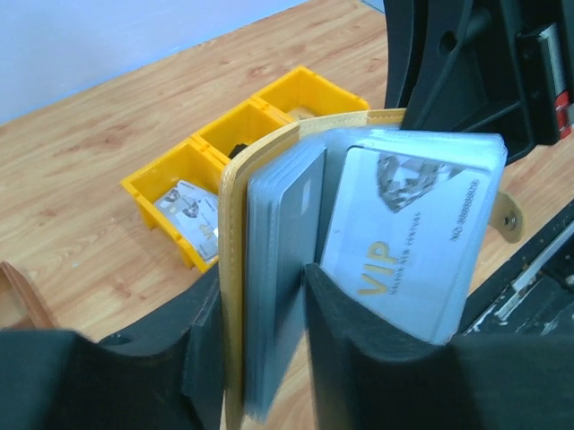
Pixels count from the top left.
[request] Along the camera's depth axis, how much farther is the spot at column 248, row 91 than the spot at column 295, row 376? Tell me briefly.
[reply] The gap is 28.6cm.
[request] Along the camera's depth axis, how much farther is the spot at column 66, row 177 than the spot at column 234, row 226? Tell me briefly.
[reply] The gap is 48.7cm.
[request] Report the depth value at the spot at column 111, row 249. Tell me briefly.
[reply] That's 53.1cm.
[request] camera to the spot at column 303, row 158 distance pls
Tell me briefly.
[reply] Roughly 13.3cm from the viewpoint.
[request] How far does the camera sit from the spot at column 297, row 250? Tell me briefly.
[reply] The depth is 13.4cm.
[request] Tell me how far it is between the spot at column 111, row 249 and the spot at column 66, row 177. Tell me briefly.
[reply] Around 16.4cm, point to point.
